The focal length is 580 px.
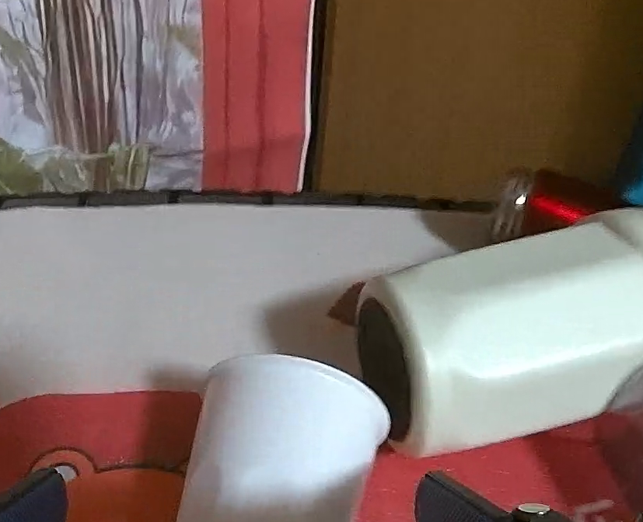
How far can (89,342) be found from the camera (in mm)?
243

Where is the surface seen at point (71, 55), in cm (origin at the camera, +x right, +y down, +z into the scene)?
(-20.6, -18.3, 44.6)

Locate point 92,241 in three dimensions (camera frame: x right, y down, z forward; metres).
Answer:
(-0.125, -0.013, 0.303)

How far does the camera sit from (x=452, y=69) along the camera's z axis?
1.505ft

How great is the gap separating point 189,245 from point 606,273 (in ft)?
0.682

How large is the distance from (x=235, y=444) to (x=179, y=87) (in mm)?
408

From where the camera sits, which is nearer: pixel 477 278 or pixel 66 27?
pixel 477 278

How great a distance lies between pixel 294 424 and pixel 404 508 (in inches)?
2.91

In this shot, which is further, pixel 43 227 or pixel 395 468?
pixel 43 227

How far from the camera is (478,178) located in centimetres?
49.7

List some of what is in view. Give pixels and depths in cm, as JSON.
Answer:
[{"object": "small white cup", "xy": [279, 484], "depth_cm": 14.3}, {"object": "larger white bottle", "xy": [532, 336], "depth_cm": 18.4}, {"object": "table", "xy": [112, 282], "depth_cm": 27.6}]

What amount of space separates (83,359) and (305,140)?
0.384 m

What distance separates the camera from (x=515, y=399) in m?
0.185

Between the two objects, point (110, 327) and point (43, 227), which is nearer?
point (110, 327)

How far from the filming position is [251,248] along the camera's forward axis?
31.0 centimetres

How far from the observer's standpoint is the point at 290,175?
58.5 centimetres

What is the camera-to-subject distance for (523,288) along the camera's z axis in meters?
0.190

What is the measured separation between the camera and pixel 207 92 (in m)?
0.502
